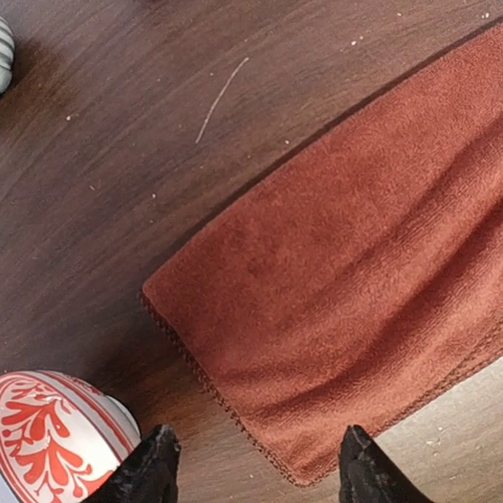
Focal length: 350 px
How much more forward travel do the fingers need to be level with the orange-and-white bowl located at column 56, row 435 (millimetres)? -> 62
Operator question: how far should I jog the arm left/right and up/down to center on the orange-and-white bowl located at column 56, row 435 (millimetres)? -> 133 to the left, 98 down
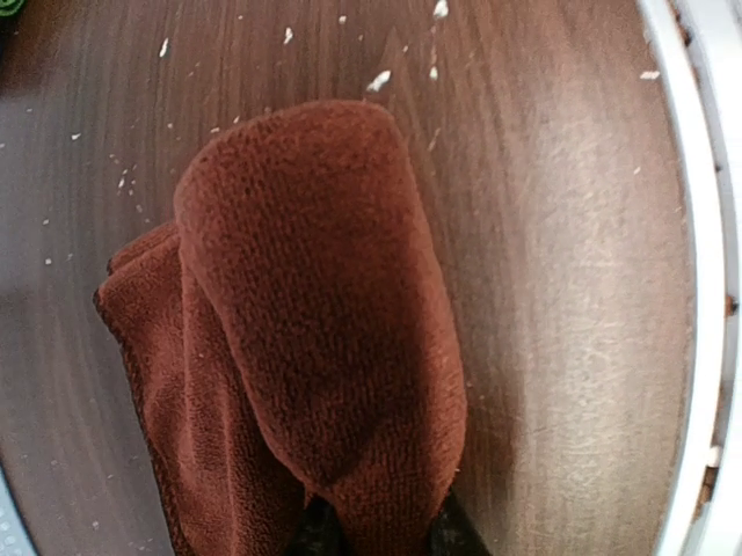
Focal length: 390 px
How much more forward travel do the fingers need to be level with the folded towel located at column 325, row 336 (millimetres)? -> 5
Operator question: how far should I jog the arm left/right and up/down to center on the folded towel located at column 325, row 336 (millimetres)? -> 13 to the left, 45 up
